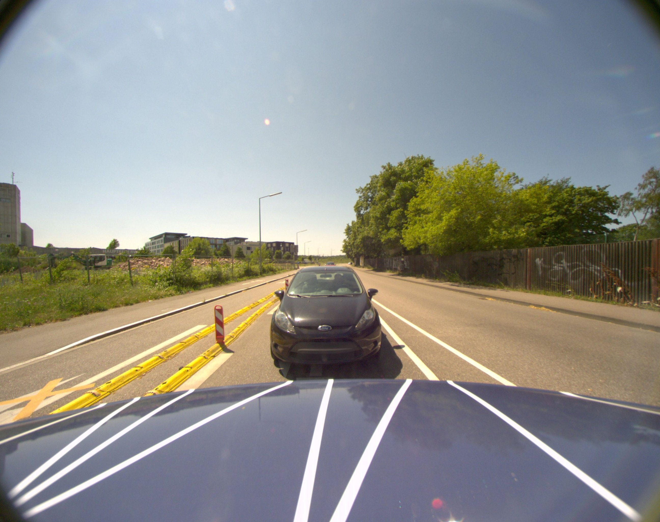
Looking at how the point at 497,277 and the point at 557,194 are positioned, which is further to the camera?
the point at 557,194

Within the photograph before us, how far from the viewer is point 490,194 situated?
45.4ft

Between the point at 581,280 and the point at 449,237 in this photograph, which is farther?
the point at 449,237

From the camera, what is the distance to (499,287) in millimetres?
12576

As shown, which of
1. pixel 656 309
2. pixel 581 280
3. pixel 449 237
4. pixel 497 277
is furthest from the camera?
pixel 449 237

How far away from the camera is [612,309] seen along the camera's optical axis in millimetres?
7480

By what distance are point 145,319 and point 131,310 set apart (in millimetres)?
1843

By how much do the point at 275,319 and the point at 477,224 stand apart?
52.1 ft

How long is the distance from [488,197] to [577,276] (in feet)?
21.5

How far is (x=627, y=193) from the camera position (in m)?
49.4

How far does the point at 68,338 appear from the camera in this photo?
525 centimetres

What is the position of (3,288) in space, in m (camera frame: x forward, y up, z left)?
(13.45, -1.41, 19.03)

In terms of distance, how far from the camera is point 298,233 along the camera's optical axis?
53.1 meters

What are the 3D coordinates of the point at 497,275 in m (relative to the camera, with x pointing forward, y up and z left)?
(12.76, -0.67, -9.15)

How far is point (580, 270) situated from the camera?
348 inches

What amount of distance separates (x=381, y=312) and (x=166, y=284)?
10648 millimetres

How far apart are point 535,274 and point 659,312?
395cm

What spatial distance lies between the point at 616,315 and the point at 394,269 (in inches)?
883

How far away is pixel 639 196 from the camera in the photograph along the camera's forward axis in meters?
47.5

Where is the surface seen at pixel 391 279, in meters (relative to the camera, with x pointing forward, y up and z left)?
(20.97, -1.47, -5.44)

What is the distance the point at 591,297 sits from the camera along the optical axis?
8450 mm

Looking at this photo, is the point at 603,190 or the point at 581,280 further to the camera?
the point at 603,190

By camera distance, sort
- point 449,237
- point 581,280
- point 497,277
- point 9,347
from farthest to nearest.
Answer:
point 449,237 → point 497,277 → point 581,280 → point 9,347
